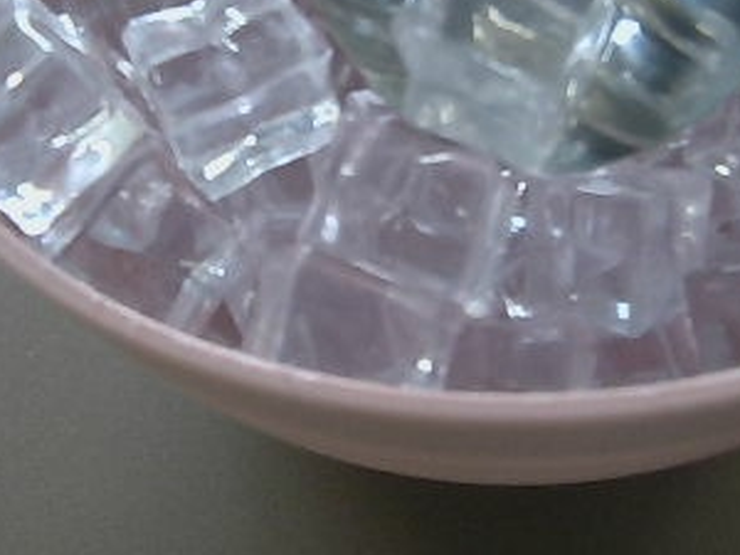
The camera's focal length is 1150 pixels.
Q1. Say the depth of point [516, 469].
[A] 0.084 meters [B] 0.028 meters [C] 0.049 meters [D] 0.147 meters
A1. D

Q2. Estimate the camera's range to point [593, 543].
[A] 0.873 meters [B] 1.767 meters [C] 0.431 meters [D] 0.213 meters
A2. D

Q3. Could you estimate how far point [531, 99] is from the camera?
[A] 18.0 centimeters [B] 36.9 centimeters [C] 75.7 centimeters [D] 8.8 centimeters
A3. A

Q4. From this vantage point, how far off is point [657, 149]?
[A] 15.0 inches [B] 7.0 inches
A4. B

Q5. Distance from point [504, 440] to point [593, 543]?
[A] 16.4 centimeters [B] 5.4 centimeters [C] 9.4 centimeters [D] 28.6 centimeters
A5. C

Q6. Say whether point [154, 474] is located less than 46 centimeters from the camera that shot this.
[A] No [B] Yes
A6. B

